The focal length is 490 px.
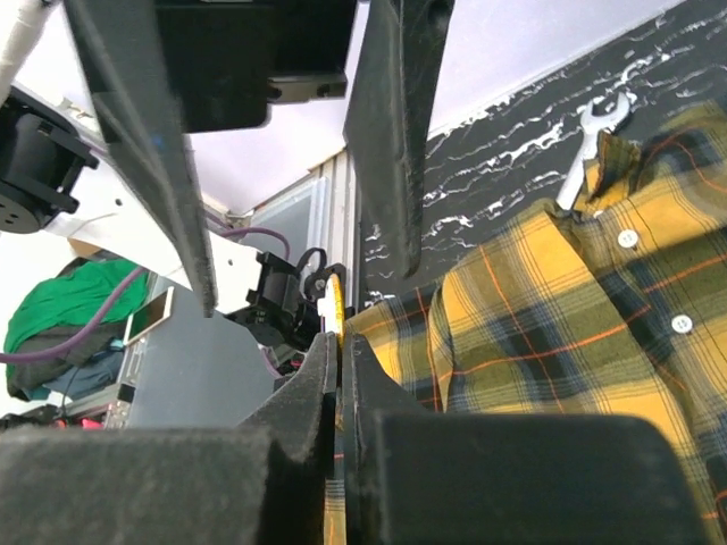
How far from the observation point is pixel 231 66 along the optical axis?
0.167 meters

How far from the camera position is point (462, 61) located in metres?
0.647

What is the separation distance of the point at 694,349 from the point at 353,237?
43.4 centimetres

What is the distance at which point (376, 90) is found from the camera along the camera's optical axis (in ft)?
0.524

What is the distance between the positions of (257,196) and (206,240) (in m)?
0.776

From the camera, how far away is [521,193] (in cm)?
53.8

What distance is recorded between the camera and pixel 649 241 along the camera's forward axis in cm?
34.0

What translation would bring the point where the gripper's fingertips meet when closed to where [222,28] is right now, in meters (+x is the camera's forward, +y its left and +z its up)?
(0.007, 0.033, 0.097)

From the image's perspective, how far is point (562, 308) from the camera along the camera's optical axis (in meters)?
0.357

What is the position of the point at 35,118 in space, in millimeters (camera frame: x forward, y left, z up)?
(368, 251, 118)

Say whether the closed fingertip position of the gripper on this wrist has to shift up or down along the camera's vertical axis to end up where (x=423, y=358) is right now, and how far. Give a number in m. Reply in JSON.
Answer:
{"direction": "down", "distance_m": 0.070}

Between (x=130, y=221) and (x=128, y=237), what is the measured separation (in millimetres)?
16

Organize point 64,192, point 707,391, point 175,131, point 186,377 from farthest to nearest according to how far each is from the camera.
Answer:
point 186,377 → point 64,192 → point 707,391 → point 175,131

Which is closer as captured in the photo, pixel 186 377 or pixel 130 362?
pixel 186 377

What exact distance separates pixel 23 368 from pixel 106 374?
22.4 centimetres

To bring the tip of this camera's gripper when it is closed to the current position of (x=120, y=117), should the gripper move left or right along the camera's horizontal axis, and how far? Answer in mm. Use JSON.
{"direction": "left", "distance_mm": 61}

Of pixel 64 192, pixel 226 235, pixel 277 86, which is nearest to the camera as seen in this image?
pixel 277 86

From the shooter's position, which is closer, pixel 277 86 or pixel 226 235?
pixel 277 86

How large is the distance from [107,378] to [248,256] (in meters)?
0.665

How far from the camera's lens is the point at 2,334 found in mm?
1650

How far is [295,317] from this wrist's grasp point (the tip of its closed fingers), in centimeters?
43.5

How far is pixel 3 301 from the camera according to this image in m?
1.749

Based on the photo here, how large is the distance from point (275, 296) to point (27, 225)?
23.8 centimetres

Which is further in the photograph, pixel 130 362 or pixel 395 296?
pixel 130 362

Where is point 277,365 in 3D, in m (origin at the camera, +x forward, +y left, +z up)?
(0.659, 0.116, -0.125)

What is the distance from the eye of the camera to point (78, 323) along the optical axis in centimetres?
102.1

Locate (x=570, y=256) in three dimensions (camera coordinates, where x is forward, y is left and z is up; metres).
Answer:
(0.355, -0.148, 0.012)
